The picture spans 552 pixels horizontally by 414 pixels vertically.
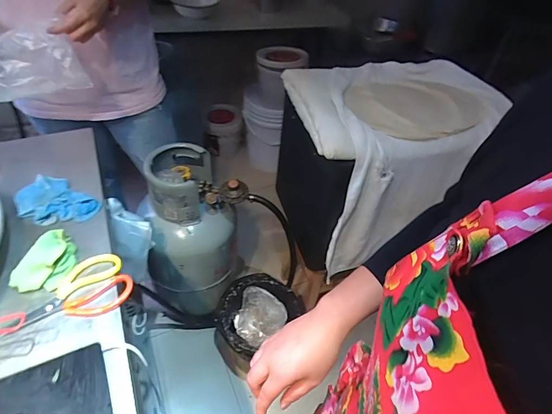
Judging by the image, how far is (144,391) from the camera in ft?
3.42

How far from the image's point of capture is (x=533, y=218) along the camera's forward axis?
0.20 meters

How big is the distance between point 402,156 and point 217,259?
2.115 feet

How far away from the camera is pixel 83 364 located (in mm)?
508

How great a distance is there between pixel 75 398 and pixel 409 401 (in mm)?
440

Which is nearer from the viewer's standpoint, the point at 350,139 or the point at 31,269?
the point at 31,269

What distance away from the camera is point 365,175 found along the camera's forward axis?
810 mm

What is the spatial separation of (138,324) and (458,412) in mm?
1157

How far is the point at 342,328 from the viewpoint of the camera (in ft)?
1.47

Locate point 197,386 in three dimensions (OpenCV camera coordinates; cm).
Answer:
(-28.0, 64.0, 130.5)

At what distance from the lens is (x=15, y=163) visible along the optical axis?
3.111 feet

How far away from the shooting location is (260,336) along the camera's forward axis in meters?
1.12

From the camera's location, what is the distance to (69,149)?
3.144ft

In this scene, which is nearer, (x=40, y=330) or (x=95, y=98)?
(x=40, y=330)

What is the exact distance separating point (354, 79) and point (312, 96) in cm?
17.7

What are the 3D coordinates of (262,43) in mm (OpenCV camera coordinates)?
(-67, -793, 1769)

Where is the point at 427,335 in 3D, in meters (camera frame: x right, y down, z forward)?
(0.096, 0.082, 0.232)

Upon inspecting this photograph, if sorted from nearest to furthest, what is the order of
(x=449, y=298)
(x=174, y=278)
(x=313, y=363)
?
(x=449, y=298)
(x=313, y=363)
(x=174, y=278)

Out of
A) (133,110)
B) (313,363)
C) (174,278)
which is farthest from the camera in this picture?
(174,278)

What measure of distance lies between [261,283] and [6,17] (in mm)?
967

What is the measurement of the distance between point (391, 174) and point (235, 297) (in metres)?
0.66

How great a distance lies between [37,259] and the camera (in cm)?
61.0
